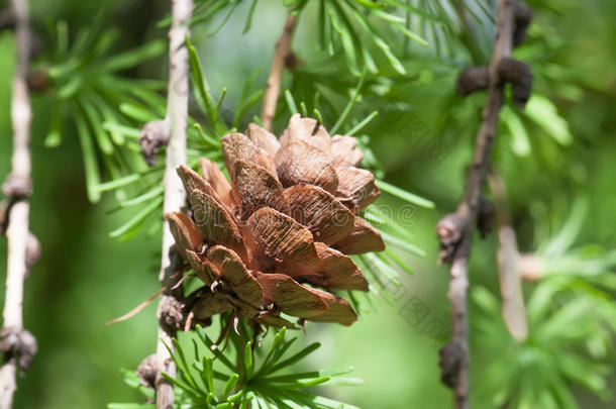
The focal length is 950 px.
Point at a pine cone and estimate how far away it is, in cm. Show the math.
Pixel: (279, 225)
Edge pixels: (206, 318), (337, 136)
Size in the image = sqrt((337 - 206)^2 + (318 - 136)^2) = 224 px
Real size: about 2.8 cm
Depth = focal length * real size / size in the image = 950 * 2.8 / 224 = 11.9 cm
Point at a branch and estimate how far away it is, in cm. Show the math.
Pixel: (508, 263)
Edge pixels: (496, 174), (518, 339)
Size in the image = sqrt((518 - 496)^2 + (339 - 174)^2) = 166 px
Real size: about 3.1 cm
Depth = focal length * real size / size in the image = 950 * 3.1 / 166 = 17.7 cm
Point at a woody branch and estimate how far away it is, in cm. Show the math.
Pixel: (277, 72)
Edge pixels: (265, 127), (291, 13)
Size in the image = sqrt((291 - 265)^2 + (127 - 13)^2) = 117 px
Real size: about 1.7 cm
Depth = focal length * real size / size in the image = 950 * 1.7 / 117 = 13.8 cm
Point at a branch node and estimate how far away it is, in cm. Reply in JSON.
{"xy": [449, 236], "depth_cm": 13.7}
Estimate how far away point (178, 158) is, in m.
0.125
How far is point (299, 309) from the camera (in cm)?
11.6
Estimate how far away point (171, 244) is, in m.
0.121
